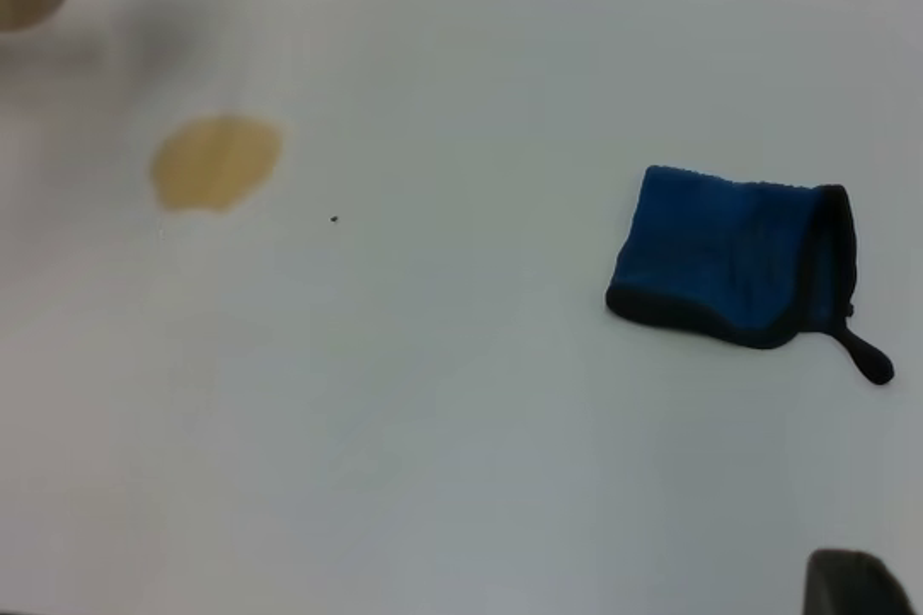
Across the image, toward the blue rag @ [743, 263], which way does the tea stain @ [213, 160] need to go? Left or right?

right

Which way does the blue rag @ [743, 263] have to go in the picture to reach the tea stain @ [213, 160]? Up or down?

up

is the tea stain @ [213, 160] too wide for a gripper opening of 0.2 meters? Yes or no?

no

